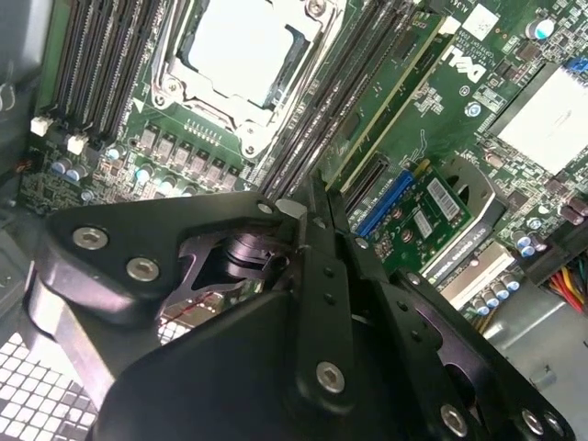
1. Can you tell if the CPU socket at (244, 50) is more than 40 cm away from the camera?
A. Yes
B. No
B. No
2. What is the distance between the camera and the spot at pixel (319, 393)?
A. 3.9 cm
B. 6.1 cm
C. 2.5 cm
B. 6.1 cm
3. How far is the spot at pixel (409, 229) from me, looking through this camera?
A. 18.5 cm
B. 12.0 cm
A. 18.5 cm
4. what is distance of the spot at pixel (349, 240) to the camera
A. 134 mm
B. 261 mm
A. 134 mm
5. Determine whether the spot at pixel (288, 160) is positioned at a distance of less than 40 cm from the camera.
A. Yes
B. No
A. Yes
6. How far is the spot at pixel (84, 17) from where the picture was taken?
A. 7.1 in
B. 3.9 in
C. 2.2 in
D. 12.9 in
A. 7.1 in
